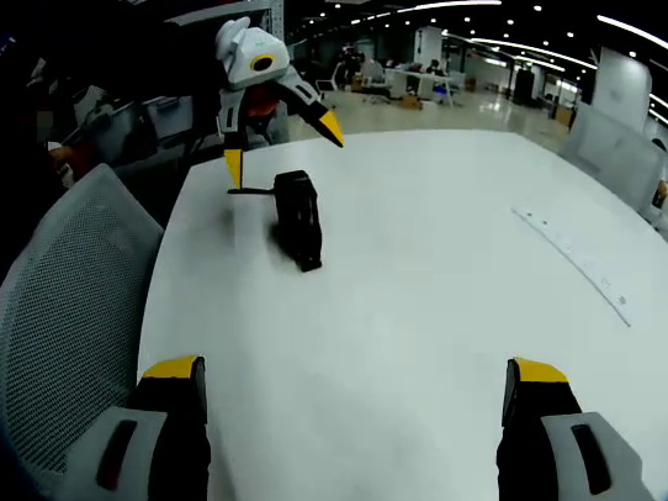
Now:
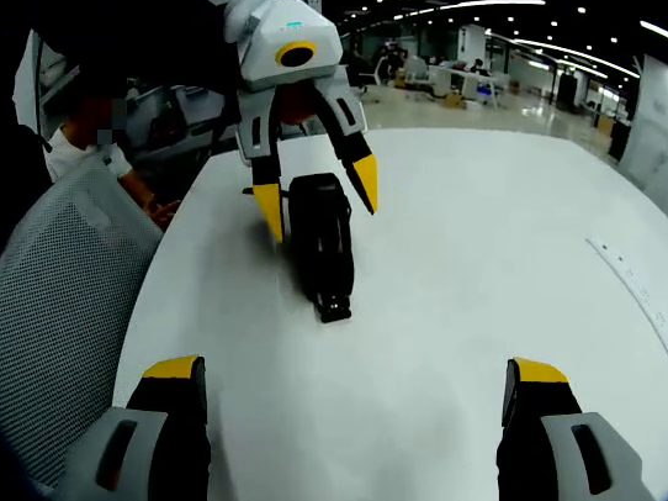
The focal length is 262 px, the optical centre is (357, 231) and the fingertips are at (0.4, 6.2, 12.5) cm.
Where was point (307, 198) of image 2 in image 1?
[291, 186]
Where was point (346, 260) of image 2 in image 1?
[316, 232]
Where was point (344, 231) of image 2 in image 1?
[313, 207]
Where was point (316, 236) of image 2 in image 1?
[296, 210]
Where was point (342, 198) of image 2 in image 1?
[310, 185]
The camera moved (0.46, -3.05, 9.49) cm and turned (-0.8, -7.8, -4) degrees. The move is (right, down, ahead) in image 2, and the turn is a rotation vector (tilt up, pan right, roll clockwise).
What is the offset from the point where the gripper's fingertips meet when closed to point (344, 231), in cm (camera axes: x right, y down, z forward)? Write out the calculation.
Same point in image 1: (313, 207)
Lens distortion: small
Corrected for the turn = (313, 207) rotated by (0.8, 7.8, 4) degrees = (351, 202)
Disparity in y = 202 − 231 = -29 px
Pixels from centre = 202 − 231 = -29 px
Depth = (focal length × move down − pixels from centre × move ahead) ÷ disparity = (262 × (-3.05) − (-29) × 9.49) ÷ (-29) = (-799.1 − (-275.21)) ÷ (-29) = -523.89 ÷ (-29) = 18.1 cm
Right of the camera = (x − centre x) × depth ÷ focal length = (344 − 357) × 18.1 ÷ 262 = -0.9 cm
Down from the camera = (y − centre y) × depth ÷ focal length = (231 − 231) × 18.1 ÷ 262 = 0.0 cm
From the fingertips = (right, down, depth) − fingertips = (-0.9, 0.0, 18.1) − (0.4, 6.2, 12.5) = (-1.3, -6.2, 5.6) cm
If I closed now, would that point be between the fingertips? no
